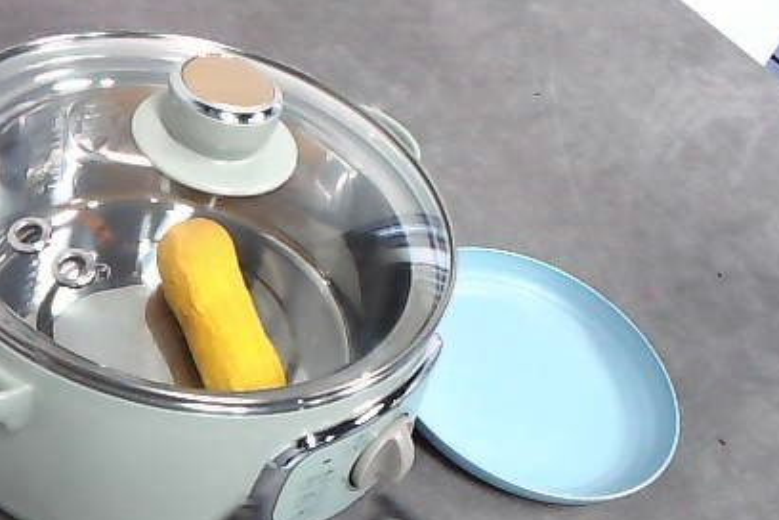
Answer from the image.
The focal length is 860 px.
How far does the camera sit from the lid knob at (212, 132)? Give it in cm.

34 cm

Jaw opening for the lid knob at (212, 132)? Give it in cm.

6 cm

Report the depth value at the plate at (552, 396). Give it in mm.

551 mm

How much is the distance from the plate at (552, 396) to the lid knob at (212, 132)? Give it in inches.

12 in

